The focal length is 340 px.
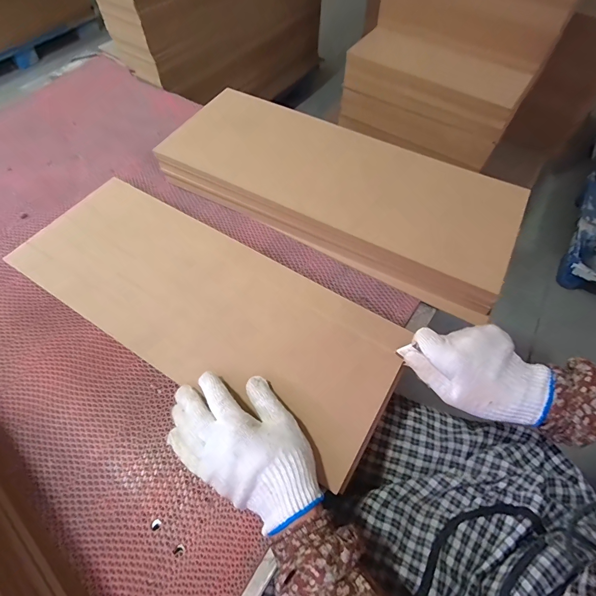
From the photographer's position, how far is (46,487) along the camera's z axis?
1.153 feet

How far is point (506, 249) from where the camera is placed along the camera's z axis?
443 mm

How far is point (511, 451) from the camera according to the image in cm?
41.4

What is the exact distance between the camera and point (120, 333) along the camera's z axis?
1.382 feet

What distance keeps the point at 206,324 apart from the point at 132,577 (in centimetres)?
25.7

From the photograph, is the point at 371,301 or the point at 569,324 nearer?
the point at 371,301

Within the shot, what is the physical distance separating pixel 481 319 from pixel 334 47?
1.697 meters

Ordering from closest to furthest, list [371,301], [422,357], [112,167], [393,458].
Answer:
1. [422,357]
2. [393,458]
3. [371,301]
4. [112,167]

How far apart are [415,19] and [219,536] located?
1.321 m

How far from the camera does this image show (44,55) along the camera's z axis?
73.56 inches

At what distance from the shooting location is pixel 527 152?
1338mm

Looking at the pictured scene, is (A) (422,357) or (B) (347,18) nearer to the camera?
(A) (422,357)

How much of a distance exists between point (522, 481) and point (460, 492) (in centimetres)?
7.1

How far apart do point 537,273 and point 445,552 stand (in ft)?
4.011

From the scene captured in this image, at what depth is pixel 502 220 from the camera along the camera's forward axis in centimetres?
46.9

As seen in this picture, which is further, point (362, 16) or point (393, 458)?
point (362, 16)

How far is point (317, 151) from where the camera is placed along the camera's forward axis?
0.531 m

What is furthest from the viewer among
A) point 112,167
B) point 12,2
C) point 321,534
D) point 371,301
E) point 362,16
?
point 12,2

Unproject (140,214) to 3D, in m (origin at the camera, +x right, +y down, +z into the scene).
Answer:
(-0.237, -0.125, 0.514)

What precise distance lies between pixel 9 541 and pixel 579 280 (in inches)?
59.07

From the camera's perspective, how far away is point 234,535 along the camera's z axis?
33.2cm

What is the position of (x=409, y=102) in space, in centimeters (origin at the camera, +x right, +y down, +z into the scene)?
(33.2, -58.3, 101.8)

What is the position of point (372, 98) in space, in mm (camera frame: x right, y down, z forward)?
(233, -628, 1072)
